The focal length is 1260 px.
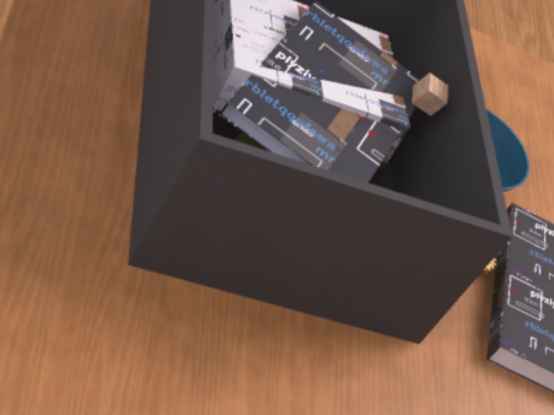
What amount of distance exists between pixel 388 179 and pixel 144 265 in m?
0.348

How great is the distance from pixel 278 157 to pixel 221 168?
0.048 m

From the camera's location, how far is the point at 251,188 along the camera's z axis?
1.066 m

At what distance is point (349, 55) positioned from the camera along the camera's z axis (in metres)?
1.272

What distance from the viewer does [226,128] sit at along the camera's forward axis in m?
1.311

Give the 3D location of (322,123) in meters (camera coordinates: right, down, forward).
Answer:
(0.043, -0.080, 1.187)

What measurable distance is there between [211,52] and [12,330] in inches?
11.52

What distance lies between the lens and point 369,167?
3.869ft

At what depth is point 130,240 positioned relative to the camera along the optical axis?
3.778 feet

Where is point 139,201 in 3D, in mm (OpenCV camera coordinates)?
(-126, -5, 1163)

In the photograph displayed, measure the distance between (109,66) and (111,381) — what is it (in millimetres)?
386

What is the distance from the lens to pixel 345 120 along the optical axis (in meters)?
1.205

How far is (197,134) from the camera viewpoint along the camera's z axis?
103.6 cm

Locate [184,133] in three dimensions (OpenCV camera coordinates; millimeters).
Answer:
(-79, -63, 1076)

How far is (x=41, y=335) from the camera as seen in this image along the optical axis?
1.044 metres

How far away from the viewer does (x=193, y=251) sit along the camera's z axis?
3.682ft
